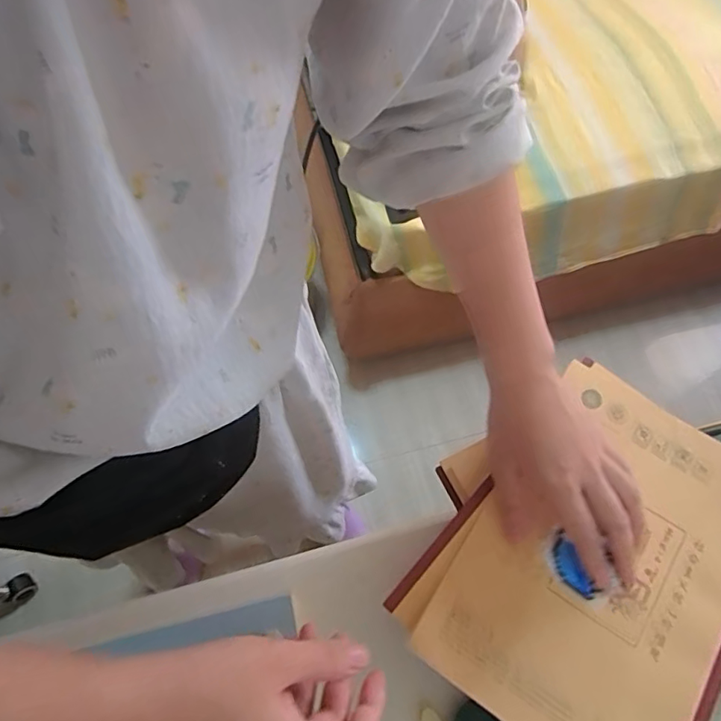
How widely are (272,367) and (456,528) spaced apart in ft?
0.59

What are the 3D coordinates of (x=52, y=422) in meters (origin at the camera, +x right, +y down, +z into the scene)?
(-0.149, 0.031, 0.263)

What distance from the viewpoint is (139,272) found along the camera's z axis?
21.6 cm

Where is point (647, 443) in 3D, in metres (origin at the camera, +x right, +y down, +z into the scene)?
(0.228, 0.066, 0.414)

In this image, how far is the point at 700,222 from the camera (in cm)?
119.5

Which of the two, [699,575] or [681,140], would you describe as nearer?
[699,575]

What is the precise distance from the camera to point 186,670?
25.2 centimetres

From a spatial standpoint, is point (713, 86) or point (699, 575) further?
point (713, 86)

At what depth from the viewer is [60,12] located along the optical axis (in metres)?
0.15

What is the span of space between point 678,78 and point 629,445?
3.614ft

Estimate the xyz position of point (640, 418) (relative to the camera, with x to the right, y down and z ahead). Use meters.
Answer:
(0.226, 0.047, 0.424)

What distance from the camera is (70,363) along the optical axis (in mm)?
238

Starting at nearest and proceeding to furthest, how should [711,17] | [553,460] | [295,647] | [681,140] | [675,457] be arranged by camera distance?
[295,647] < [553,460] < [675,457] < [681,140] < [711,17]

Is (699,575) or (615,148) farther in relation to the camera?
(615,148)

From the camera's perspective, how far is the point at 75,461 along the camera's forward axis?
29.6 cm

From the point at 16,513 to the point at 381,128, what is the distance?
0.31m

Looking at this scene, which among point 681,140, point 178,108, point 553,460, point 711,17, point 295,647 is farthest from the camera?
point 711,17

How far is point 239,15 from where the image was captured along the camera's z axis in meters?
0.19

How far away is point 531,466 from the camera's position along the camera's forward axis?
0.36 meters

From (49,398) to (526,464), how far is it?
29.0cm

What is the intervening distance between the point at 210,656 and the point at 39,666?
0.07 m

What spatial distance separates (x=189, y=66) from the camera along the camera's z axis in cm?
18.0

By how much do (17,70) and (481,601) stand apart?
37.7 cm
